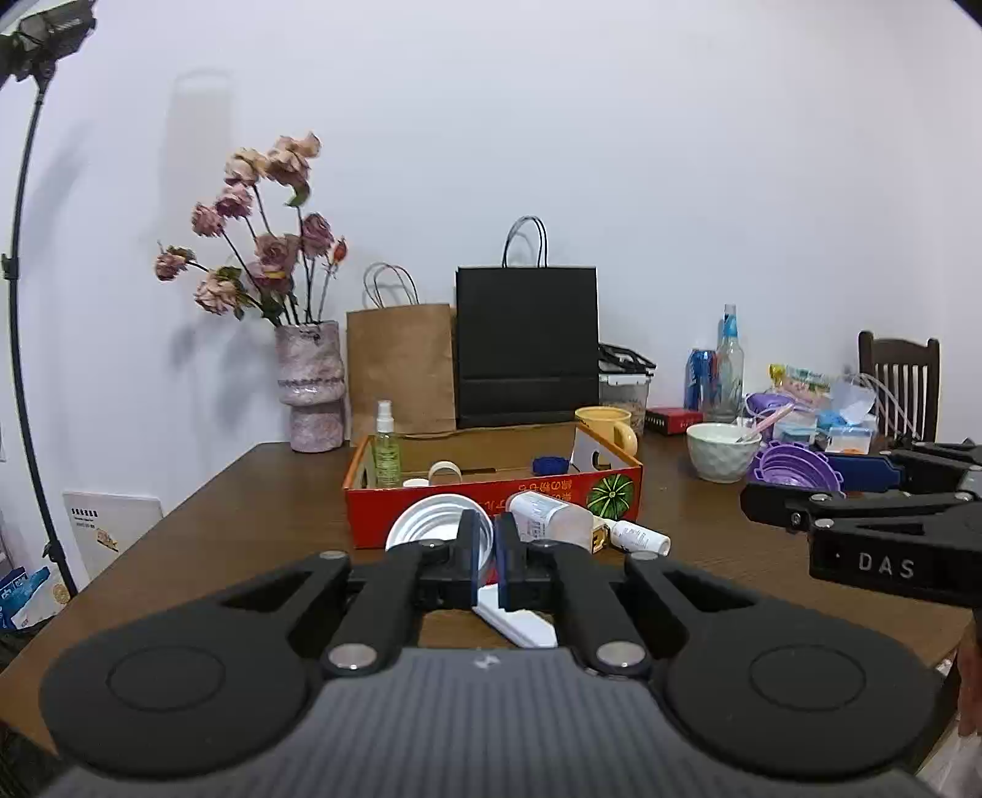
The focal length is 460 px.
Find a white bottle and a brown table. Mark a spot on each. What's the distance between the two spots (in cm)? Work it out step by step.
White bottle: at (548, 519), depth ~ 40.5 cm
Brown table: at (245, 491), depth ~ 62.2 cm
Gap in the image plane ~ 42.6 cm
Depth gap = 62.2 - 40.5 = 21.7 cm
Distance = sqrt(gap in the image plane**2 + depth gap**2) = sqrt(42.6**2 + 21.7**2) = 47.8 cm
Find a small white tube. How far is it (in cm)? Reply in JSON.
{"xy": [642, 538], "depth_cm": 42.9}
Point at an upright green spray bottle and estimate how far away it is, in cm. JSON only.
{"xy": [386, 451], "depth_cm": 60.7}
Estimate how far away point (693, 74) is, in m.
0.810
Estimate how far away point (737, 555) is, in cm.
41.4
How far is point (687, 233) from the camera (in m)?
0.894
